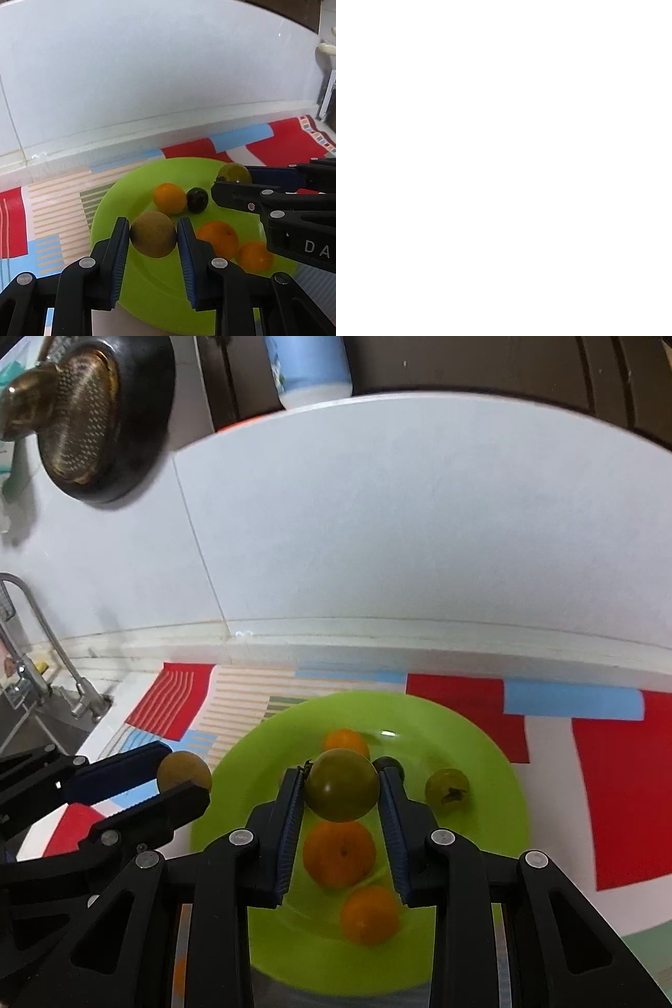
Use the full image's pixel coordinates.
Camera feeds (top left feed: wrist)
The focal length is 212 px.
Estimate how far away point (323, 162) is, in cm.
12.0
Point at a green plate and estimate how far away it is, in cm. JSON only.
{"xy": [110, 207], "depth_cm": 22.1}
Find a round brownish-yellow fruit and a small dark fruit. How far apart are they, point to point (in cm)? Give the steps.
Round brownish-yellow fruit: at (153, 235), depth: about 10.5 cm
Small dark fruit: at (196, 199), depth: about 22.2 cm
Gap across the image: about 4.7 cm
Depth gap = 22.2 - 10.5 = 11.7 cm
Total distance = sqrt(gap across the image^2 + depth gap^2) = sqrt(4.7^2 + 11.7^2) = 12.6 cm
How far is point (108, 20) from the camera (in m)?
0.189
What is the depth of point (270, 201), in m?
0.094
